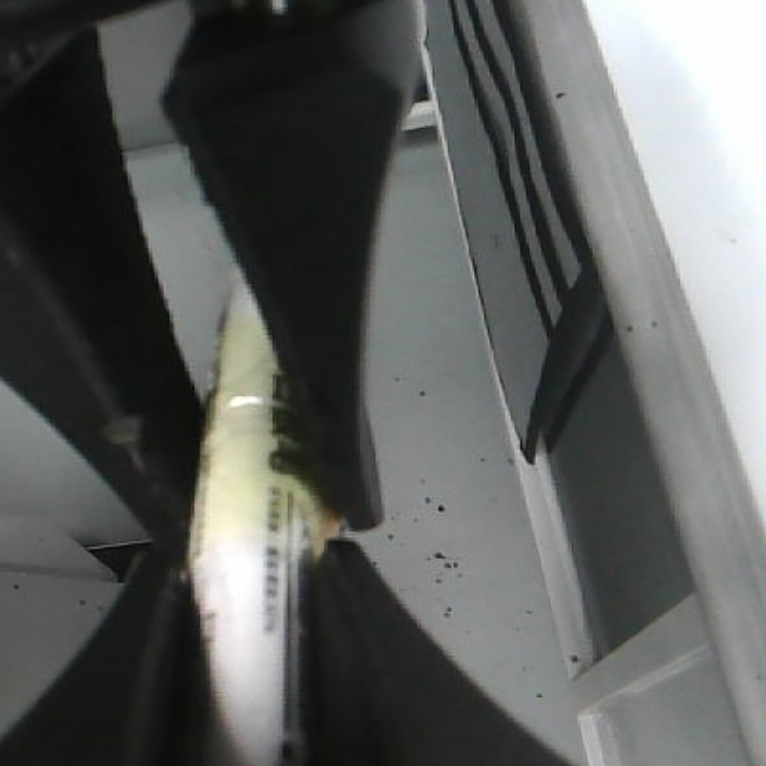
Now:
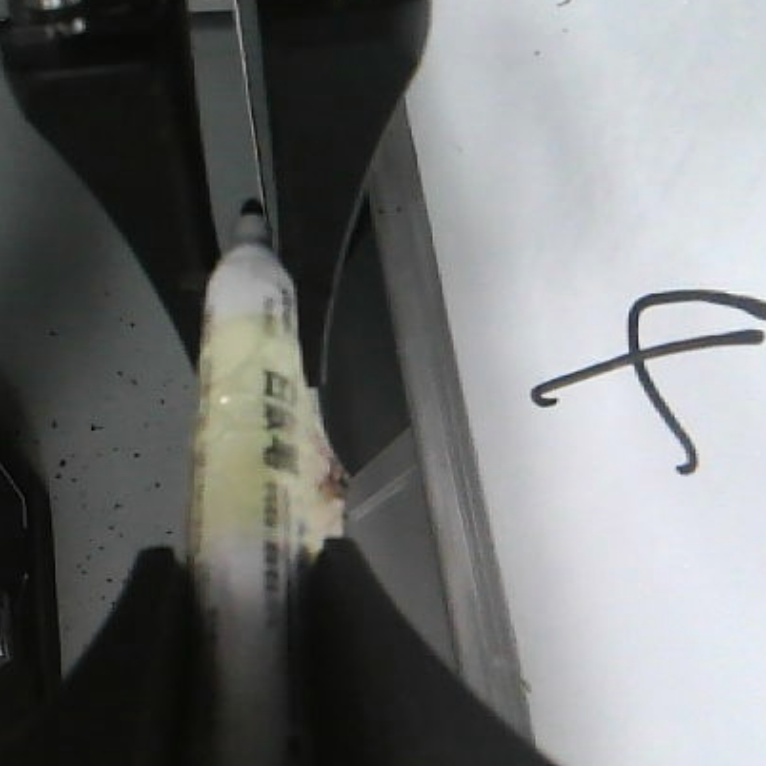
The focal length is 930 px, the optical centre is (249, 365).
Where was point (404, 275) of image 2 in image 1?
[672, 407]
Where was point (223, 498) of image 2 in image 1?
moved
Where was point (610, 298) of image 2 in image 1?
out of view
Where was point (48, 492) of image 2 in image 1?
hidden
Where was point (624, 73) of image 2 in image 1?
out of view
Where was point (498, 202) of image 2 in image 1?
out of view
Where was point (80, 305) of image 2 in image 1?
hidden
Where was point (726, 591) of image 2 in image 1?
out of view
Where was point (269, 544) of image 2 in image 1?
moved
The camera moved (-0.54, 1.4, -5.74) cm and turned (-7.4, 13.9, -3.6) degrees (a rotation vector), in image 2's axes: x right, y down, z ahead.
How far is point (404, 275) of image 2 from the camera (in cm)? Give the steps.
In image 1: (672, 407)
Lens distortion: small
With the camera's turn undone = (672, 407) rotated by (7.4, -13.9, 3.6) degrees = (423, 305)
Parallax in y = 305 − 275 = 30 px
Pixels from centre = 305 − 365 = -60 px
Depth = (focal length × move down − pixels from centre × move ahead) ÷ parallax = (930 × 1.4 − (-60) × (-5.74)) ÷ 30 = (1302 − 344.4) ÷ 30 = 957.6 ÷ 30 = 31.9 cm
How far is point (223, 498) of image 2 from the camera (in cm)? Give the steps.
In image 1: it moved, so can't triangulate
Depth ≈ 11.7 cm
